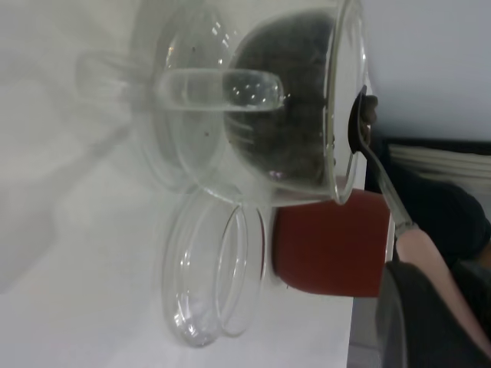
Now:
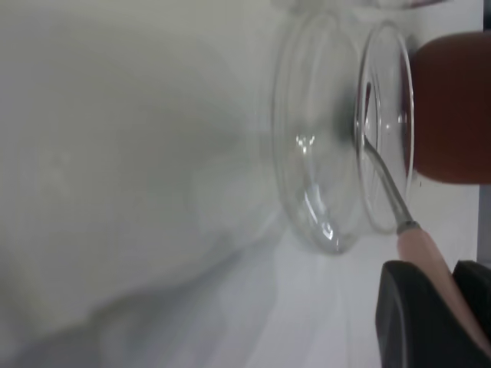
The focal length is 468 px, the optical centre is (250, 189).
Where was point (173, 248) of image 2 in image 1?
[80, 353]
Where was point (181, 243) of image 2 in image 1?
[86, 350]
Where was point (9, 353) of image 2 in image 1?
out of view
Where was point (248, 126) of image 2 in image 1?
[144, 268]
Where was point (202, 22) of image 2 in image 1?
[122, 210]
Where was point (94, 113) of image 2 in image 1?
[49, 276]
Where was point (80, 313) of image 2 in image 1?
out of view
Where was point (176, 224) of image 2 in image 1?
[85, 337]
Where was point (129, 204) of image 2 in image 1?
[59, 327]
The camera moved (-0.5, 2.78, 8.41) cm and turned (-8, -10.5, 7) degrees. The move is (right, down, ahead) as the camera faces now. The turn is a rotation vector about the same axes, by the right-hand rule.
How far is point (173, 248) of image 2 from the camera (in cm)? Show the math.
In image 1: (80, 353)
Lens distortion: small
Without the rotation = (80, 353) rotated by (8, 10.5, -7) degrees = (192, 290)
Shift in y = 290 - 248 = 42 px
Pixels from centre = 290 - 189 = 101 px
Depth = (focal length * move down - pixels from centre * move ahead) / shift = (468 * 2.78 - 101 * 8.41) / 42 = (1301.04 - 849.41) / 42 = 451.63 / 42 = 10.8 cm
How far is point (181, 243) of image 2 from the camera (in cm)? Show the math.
In image 1: (86, 350)
Lens distortion: small
Without the rotation = (86, 350) rotated by (8, 10.5, -7) degrees = (197, 287)
Shift in y = 287 - 243 = 44 px
Pixels from centre = 287 - 189 = 98 px
Depth = (focal length * move down - pixels from centre * move ahead) / shift = (468 * 2.78 - 98 * 8.41) / 44 = (1301.04 - 824.18) / 44 = 476.86 / 44 = 10.8 cm
